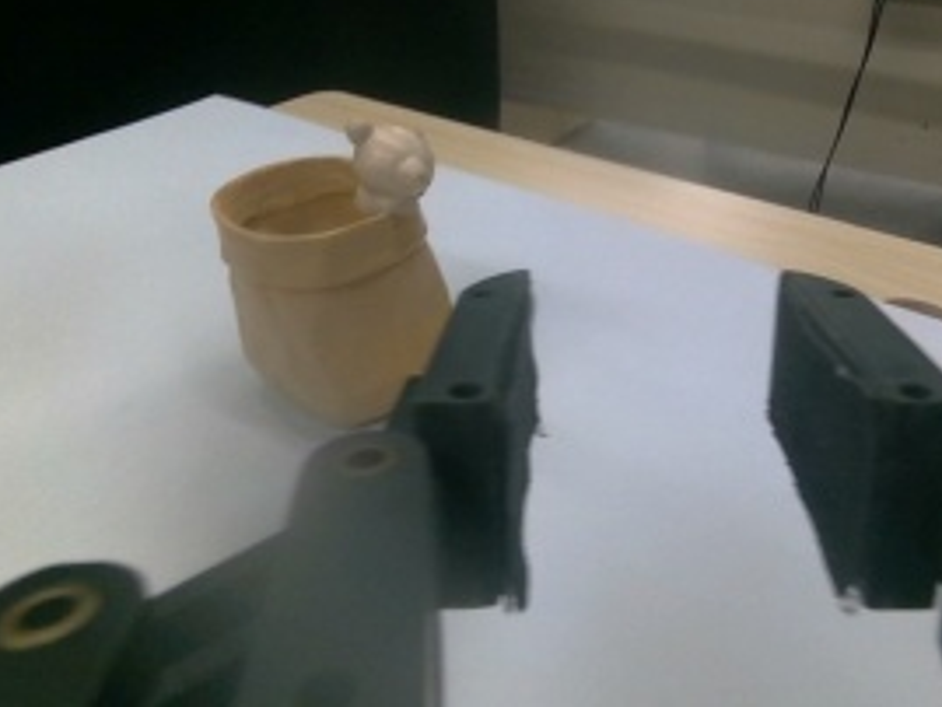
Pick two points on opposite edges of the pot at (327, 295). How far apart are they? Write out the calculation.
Actual span ≈ 7.1 cm
Edge pixels: (236, 304), (434, 260)
Span in pixels = √((434 − 236)² + (304 − 260)²) = 203 px
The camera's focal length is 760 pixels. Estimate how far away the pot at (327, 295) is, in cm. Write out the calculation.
Depth = focal length × actual span ÷ span in pixels = 760 × 7.1 ÷ 203 = 26.6 cm
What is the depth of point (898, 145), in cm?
141.1
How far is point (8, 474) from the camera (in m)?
0.265
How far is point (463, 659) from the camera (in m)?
0.202
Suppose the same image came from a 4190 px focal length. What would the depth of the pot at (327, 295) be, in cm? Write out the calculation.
Depth = focal length × actual span ÷ span in pixels = 4190 × 7.1 ÷ 203 = 146.5 cm
